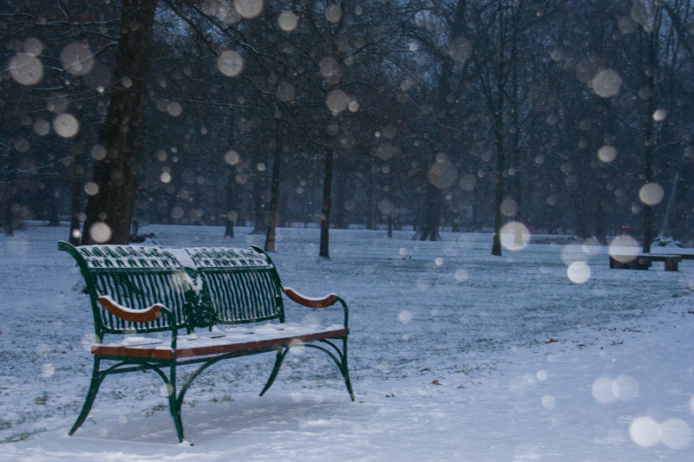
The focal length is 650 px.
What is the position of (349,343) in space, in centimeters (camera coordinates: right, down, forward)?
(3, 133, 768)

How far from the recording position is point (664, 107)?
31.4m

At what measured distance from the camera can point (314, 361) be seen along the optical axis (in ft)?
22.2

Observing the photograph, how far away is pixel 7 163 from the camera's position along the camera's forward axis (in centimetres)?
2052

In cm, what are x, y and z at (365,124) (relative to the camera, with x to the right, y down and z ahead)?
(36, -206, 1259)

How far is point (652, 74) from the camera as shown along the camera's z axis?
27703 mm

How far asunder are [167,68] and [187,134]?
42.3ft

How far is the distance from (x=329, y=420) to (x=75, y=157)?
50.0ft

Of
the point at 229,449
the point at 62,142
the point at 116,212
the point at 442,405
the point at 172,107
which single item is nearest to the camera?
the point at 229,449

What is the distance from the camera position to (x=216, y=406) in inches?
188

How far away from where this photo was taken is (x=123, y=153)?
9141mm

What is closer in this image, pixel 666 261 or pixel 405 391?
pixel 405 391

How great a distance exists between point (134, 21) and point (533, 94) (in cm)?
2093

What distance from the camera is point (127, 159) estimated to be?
30.6ft

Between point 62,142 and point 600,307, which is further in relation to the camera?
point 62,142

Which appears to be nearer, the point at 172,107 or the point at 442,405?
the point at 442,405

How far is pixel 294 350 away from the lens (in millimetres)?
7348

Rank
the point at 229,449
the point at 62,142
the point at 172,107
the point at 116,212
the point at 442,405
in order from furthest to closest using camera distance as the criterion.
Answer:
the point at 62,142
the point at 172,107
the point at 116,212
the point at 442,405
the point at 229,449

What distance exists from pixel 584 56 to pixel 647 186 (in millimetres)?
9720

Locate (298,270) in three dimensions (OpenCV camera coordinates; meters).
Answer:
(-1.25, 1.03, 16.88)

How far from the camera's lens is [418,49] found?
58.3 ft

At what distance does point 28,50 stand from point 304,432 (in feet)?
33.3

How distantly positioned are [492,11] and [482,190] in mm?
30333
